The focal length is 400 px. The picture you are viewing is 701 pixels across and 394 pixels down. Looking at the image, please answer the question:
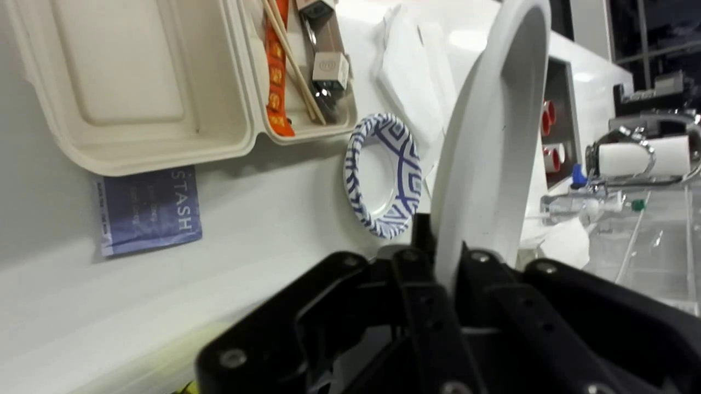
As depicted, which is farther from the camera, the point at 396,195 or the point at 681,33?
the point at 681,33

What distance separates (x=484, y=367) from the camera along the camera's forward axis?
85 mm

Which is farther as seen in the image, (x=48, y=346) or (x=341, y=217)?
(x=341, y=217)

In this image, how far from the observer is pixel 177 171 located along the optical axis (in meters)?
0.33

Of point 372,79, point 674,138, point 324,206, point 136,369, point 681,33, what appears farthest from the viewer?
point 681,33

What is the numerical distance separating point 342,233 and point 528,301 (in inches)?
14.93

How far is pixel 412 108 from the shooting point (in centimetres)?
58.9

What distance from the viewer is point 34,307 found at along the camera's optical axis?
0.826ft

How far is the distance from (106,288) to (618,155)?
1.69 meters

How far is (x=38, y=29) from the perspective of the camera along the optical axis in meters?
0.24

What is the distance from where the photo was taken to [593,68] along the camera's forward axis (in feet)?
6.16

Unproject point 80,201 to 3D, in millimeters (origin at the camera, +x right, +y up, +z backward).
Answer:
(-185, -2, -274)

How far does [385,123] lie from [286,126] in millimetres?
150

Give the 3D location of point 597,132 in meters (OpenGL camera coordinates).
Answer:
(1.124, 0.303, -1.845)

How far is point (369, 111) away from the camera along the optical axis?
533 millimetres

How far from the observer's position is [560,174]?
130.5 cm

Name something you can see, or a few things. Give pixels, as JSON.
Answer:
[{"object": "plate", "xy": [484, 131]}]

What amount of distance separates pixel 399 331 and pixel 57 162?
0.27 meters
